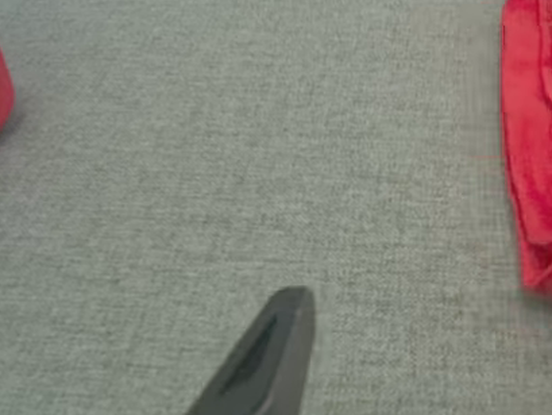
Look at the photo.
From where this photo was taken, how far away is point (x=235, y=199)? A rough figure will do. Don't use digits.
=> One hundred seventy-two millimetres.
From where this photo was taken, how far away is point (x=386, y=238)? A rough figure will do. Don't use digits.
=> One hundred fifty-four millimetres.
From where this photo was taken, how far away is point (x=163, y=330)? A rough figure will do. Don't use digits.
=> One hundred forty-eight millimetres.
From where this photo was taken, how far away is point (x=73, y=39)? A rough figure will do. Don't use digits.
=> Two hundred forty-one millimetres.
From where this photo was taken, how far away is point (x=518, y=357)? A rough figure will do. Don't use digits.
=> One hundred twenty-seven millimetres.
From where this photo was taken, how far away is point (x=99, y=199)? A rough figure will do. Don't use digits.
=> One hundred eighty-one millimetres.
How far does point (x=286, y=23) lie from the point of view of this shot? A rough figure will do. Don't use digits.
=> Two hundred twenty-nine millimetres.
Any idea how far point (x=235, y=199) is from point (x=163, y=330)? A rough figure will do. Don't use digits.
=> Forty millimetres.
